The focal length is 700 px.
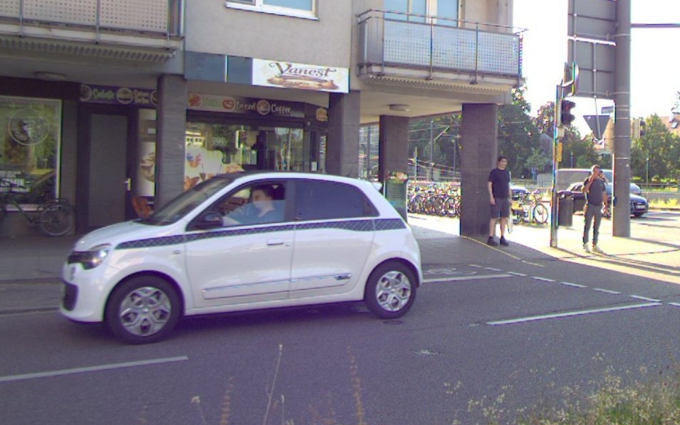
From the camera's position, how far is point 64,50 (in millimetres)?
12662

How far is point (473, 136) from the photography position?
53.9ft

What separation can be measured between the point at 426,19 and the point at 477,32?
120 cm

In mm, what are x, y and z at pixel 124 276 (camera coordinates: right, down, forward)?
(-1896, 543, 6716)

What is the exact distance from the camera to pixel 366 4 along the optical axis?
1411 centimetres

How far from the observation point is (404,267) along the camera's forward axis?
25.3 feet

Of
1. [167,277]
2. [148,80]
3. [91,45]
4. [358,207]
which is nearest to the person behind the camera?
[167,277]

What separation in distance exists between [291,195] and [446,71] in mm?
8011

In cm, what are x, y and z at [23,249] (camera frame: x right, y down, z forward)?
(-495, 55, 1211)

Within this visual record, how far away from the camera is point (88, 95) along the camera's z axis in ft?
51.2

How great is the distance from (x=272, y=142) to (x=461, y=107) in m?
8.72

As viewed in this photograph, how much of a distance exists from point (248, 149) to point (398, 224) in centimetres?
2108

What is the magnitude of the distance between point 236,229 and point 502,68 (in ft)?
31.7

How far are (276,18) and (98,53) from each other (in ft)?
10.9

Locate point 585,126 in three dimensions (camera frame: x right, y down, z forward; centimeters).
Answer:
(656, -218, 1784)

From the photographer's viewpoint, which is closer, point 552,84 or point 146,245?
point 146,245

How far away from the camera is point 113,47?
41.3ft

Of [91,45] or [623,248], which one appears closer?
[91,45]

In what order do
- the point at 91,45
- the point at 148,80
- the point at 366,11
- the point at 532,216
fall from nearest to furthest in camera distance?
the point at 91,45 → the point at 366,11 → the point at 148,80 → the point at 532,216

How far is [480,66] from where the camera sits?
14820 mm

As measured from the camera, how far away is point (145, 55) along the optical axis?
13136 millimetres

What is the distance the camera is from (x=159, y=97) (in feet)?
43.9

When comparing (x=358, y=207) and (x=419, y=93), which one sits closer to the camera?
(x=358, y=207)
